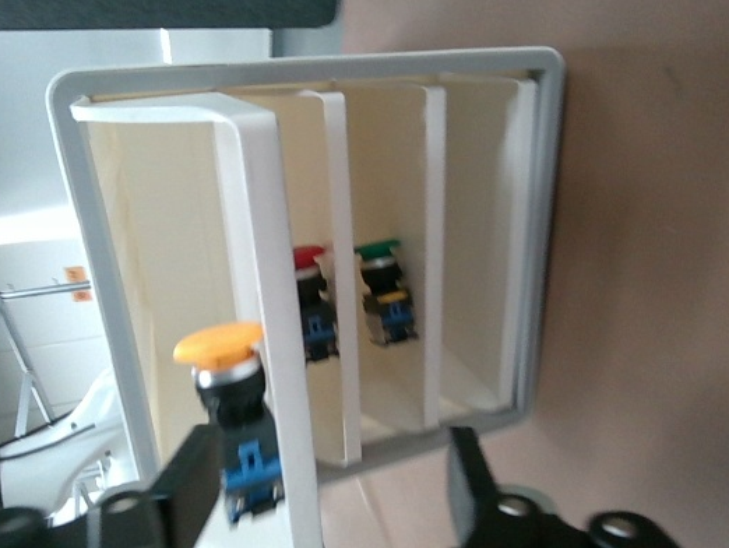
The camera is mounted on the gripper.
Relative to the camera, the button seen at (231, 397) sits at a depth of 10.2 inches.
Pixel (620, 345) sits 13.1 inches from the camera.
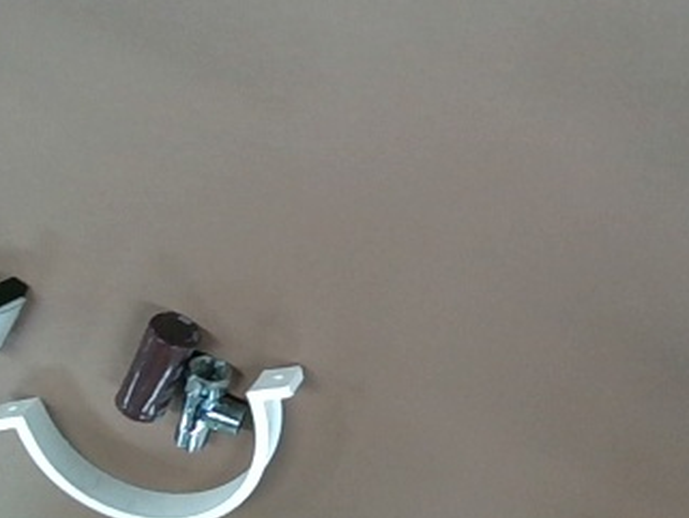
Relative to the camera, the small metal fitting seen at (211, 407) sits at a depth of 19.0 inches.
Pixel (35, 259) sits 19.3 inches from the camera.
